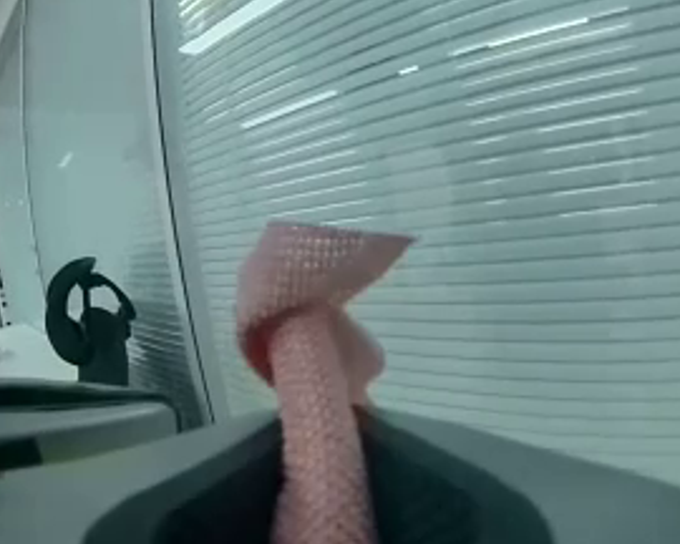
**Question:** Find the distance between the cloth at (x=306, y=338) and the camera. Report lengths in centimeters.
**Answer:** Estimated at 10.5 centimeters.

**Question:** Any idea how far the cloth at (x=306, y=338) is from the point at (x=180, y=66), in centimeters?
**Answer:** About 66.7 centimeters apart.

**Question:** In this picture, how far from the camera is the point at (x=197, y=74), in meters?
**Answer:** It's 0.559 meters away.

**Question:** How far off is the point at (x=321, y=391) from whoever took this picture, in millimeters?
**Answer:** Close to 100 millimeters.

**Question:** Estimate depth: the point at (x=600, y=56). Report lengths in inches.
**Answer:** The depth is 11.0 inches.

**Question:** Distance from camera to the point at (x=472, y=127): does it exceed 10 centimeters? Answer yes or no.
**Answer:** yes

